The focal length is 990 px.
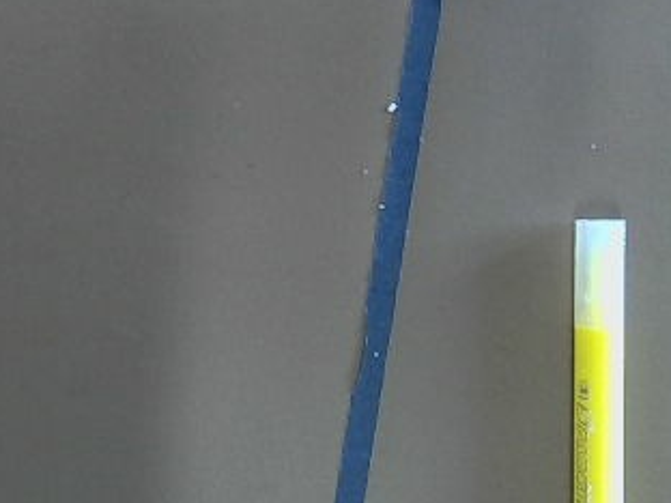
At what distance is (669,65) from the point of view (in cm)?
34.6

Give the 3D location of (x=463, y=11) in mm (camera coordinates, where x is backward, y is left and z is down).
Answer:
(-341, -42, -81)

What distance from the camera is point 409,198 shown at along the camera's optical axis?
1.131ft

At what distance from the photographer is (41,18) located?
33.2 centimetres

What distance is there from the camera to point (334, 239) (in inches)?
13.55

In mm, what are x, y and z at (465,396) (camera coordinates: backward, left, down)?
(-351, -44, 50)

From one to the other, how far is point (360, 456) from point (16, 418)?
4.78 inches

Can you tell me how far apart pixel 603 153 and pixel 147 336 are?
16.6 cm

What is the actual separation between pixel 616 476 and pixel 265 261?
137 millimetres

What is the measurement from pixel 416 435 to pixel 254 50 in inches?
5.65

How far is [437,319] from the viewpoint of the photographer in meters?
0.349

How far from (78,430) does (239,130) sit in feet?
0.394

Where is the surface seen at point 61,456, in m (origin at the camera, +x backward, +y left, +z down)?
(-0.344, 0.097, 0.073)

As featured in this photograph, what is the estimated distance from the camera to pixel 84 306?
13.41 inches

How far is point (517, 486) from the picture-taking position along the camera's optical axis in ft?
1.164

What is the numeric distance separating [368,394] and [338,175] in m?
0.076

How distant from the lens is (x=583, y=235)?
346 millimetres

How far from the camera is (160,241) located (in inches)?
13.41
